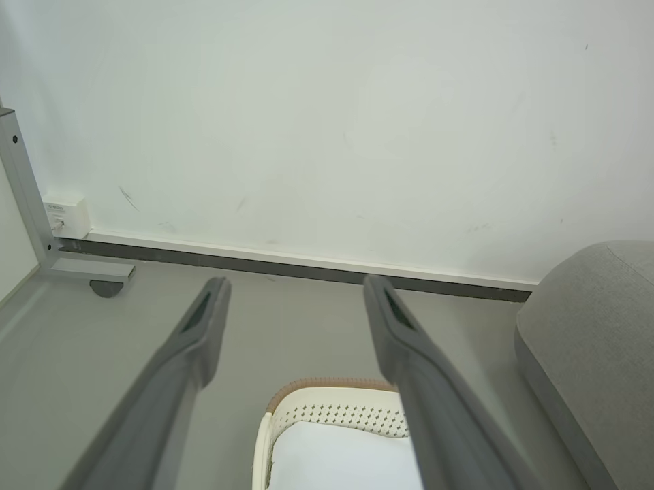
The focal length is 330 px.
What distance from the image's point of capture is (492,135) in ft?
2.359

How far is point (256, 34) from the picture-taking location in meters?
0.587

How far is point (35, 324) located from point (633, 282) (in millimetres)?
1047

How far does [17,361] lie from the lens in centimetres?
51.7

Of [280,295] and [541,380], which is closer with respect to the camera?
[541,380]

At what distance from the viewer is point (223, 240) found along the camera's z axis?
2.642ft

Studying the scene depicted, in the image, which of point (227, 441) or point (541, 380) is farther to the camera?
point (541, 380)

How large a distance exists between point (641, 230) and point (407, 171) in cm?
62.6

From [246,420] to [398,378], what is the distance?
0.540 m

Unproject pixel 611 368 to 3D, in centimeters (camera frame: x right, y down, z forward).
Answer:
(41.2, 18.0, 50.2)

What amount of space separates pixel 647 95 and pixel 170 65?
924mm

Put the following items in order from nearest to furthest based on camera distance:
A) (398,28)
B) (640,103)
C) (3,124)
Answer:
1. (3,124)
2. (398,28)
3. (640,103)

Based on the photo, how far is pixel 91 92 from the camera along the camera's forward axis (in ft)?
1.983

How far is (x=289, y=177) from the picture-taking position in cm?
73.4

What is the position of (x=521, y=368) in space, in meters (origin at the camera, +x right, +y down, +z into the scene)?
(0.400, 0.256, 0.710)

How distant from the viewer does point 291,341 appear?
2.280 feet

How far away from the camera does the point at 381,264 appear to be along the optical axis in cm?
87.3

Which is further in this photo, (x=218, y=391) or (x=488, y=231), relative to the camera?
(x=488, y=231)

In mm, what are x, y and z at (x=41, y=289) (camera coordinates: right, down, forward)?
(-631, 98, 657)

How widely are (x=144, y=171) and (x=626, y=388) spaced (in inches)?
36.17

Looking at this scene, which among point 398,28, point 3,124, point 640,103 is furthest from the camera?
point 640,103

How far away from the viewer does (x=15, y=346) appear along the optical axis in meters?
0.539

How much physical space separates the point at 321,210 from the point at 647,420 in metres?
0.628
